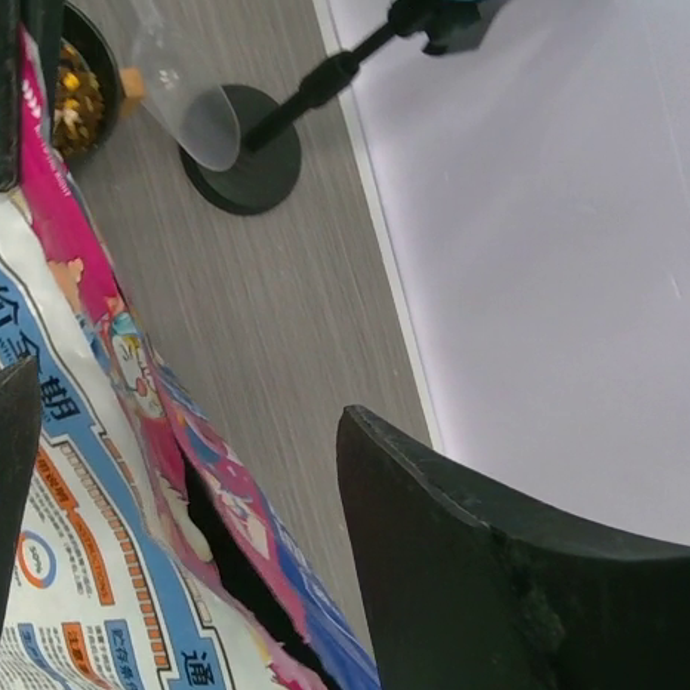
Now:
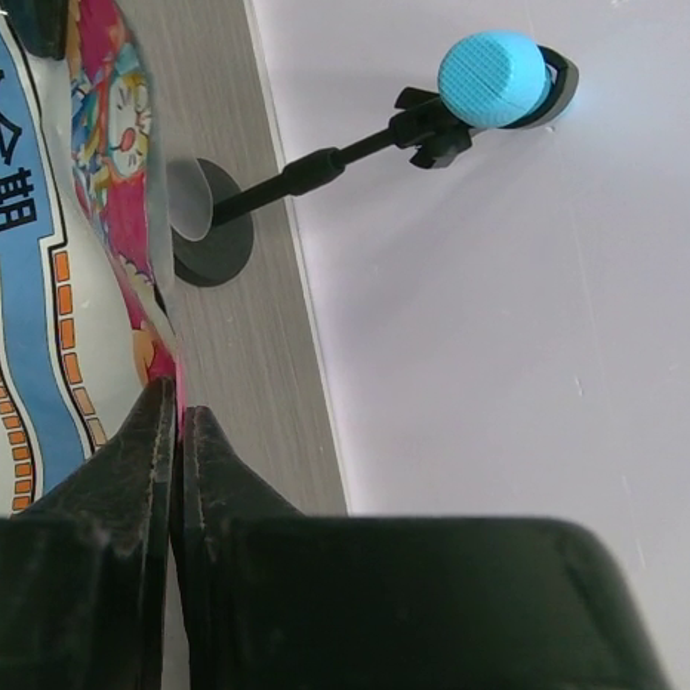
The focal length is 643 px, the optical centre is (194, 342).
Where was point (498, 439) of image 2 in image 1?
[589, 350]
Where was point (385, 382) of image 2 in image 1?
[465, 297]
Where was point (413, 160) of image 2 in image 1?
[426, 49]
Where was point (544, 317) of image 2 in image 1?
[632, 206]
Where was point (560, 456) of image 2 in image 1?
[660, 366]
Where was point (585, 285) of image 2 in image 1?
[680, 160]
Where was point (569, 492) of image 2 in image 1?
[673, 406]
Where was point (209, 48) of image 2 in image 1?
out of view
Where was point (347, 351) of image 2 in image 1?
[424, 267]
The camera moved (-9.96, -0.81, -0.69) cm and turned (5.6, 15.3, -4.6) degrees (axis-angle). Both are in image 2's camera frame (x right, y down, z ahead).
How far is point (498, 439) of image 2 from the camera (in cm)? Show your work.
Match in image 1: (589, 350)
Lens distortion: small
Corrected for the turn = (589, 350) rotated by (-5.6, -15.3, 4.6) degrees = (380, 431)
Shift in x = 380 - 498 = -118 px
Pixels from centre = 380 - 194 = 186 px
Depth = (focal length × move right - pixels from centre × move ahead) / shift = (643 × (-9.96) - 186 × (-0.69)) / (-118) = (-6404.28 - (-128.34)) / (-118) = -6275.94 / (-118) = 53.2 cm
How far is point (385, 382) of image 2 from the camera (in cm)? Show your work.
Match in image 1: (465, 297)
Lens distortion: small
Corrected for the turn = (465, 297) rotated by (-5.6, -15.3, 4.6) degrees = (279, 375)
Shift in x = 279 - 385 = -106 px
Pixels from centre = 279 - 194 = 85 px
Depth = (focal length × move right - pixels from centre × move ahead) / shift = (643 × (-9.96) - 85 × (-0.69)) / (-106) = (-6404.28 - (-58.65)) / (-106) = -6345.63 / (-106) = 59.9 cm
